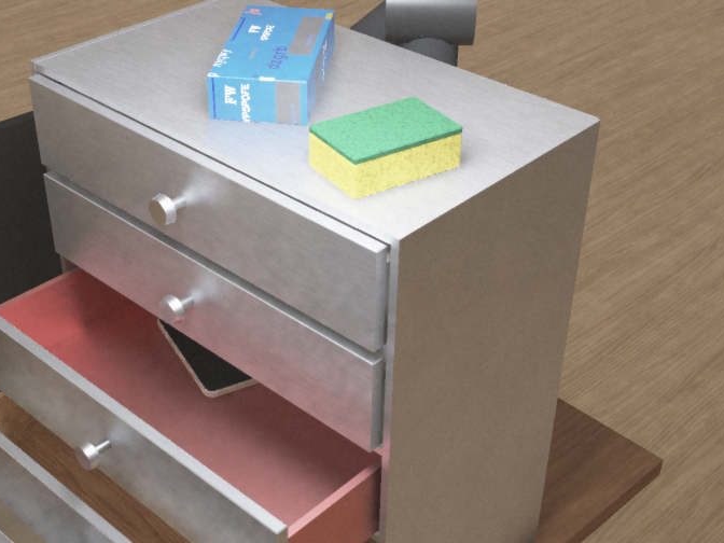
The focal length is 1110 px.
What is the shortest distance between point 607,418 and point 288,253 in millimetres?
1857

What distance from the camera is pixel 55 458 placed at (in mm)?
1213

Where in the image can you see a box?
(272,66)

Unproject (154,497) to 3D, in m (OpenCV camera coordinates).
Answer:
(-0.186, 0.202, 0.994)

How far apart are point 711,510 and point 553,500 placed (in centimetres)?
117.0

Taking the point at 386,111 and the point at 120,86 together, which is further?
the point at 120,86

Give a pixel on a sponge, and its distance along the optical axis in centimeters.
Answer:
(385, 147), 85.4 centimeters

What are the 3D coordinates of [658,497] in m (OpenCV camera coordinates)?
(0.634, 0.482, 2.397)

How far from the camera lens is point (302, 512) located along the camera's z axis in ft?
3.323

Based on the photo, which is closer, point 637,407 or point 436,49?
point 436,49

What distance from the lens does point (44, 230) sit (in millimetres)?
1536

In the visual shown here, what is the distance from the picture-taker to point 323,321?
2.945 feet

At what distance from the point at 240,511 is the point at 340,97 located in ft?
1.244

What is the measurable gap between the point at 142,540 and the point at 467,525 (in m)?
0.326

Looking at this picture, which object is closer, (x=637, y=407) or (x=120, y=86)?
(x=120, y=86)

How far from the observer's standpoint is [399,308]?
0.850m

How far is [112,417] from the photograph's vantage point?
98.6 centimetres

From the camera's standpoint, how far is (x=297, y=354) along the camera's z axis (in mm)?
942

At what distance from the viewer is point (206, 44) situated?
43.69 inches
